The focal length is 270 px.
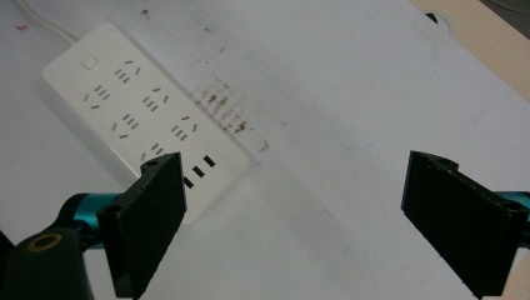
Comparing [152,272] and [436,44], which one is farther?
[436,44]

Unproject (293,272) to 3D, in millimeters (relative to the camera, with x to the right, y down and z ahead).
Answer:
(28, 119, 264)

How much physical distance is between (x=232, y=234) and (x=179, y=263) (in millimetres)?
57

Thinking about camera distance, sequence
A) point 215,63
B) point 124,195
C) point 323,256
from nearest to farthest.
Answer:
point 124,195
point 323,256
point 215,63

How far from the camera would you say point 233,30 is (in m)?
0.32

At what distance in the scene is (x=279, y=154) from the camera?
0.946 ft

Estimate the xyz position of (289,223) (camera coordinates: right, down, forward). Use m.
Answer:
(0.025, 0.074, 0.274)

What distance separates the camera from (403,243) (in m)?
0.27

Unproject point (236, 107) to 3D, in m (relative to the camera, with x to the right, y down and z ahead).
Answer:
(-0.030, -0.045, 0.297)

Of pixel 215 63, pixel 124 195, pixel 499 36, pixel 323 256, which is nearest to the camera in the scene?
pixel 124 195

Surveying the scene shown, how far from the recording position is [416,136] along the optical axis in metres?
0.30

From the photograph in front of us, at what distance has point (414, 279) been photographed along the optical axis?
0.874 feet

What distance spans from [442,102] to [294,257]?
0.789ft

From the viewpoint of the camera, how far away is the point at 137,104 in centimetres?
26.4

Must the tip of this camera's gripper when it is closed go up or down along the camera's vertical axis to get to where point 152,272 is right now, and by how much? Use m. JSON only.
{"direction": "down", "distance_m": 0.028}

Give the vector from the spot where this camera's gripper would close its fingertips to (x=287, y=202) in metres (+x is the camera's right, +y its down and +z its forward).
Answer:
(0.015, 0.047, 0.166)

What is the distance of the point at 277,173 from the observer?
0.932 feet

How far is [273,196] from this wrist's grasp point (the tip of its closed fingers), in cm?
17.2

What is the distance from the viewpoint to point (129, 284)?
6.6 cm

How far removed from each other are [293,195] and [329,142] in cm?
7.0

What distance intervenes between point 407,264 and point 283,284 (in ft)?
0.41

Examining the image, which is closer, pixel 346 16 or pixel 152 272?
pixel 152 272

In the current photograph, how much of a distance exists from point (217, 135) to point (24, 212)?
205 millimetres

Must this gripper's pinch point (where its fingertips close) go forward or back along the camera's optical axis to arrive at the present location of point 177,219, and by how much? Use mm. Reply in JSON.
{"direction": "back", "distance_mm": 17}

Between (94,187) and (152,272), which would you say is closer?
(152,272)

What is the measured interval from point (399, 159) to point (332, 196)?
3.38 inches

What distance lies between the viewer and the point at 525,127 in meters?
0.31
